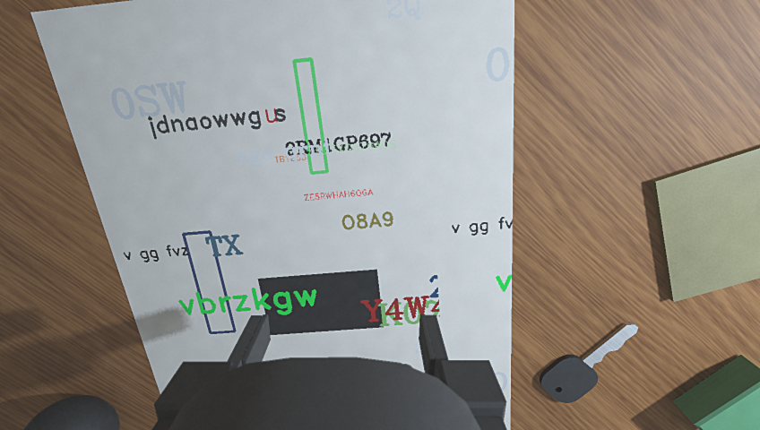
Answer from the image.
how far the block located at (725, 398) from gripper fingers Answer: The block located at (725, 398) is located 8.5in from the end effector's fingertips.
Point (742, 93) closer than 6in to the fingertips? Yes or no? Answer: No
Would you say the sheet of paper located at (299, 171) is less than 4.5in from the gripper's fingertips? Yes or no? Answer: Yes
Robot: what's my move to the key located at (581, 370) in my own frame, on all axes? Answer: The gripper-frame move from the fingertips to the key located at (581, 370) is 5.0in to the right, 2.8in down and 2.2in forward.
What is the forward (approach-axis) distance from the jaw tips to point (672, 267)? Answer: Along the gripper's pointing direction, point (672, 267) lies ahead of the fingertips by 2.1in.
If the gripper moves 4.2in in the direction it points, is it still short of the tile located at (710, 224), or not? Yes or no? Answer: No
